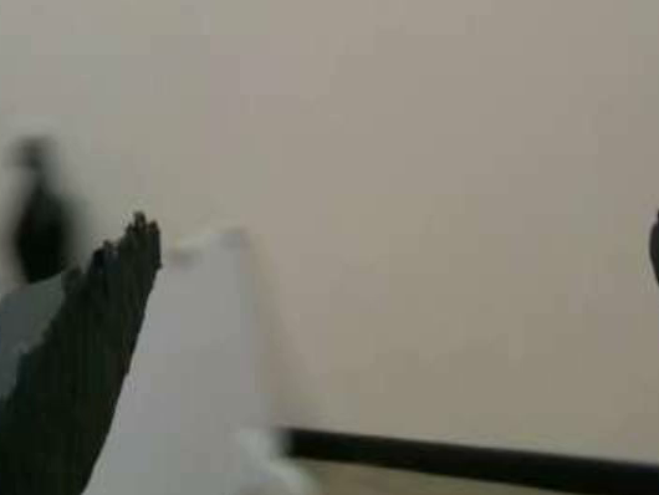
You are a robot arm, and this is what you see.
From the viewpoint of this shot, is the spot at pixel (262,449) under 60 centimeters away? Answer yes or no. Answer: No
